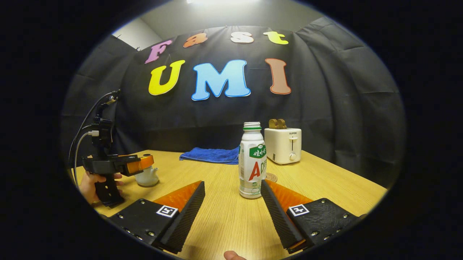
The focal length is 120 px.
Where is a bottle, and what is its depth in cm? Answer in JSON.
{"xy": [253, 150], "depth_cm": 22.7}
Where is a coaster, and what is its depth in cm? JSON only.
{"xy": [270, 177], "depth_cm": 33.3}
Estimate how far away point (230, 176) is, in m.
0.371
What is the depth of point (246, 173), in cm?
23.4
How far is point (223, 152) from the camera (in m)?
0.587
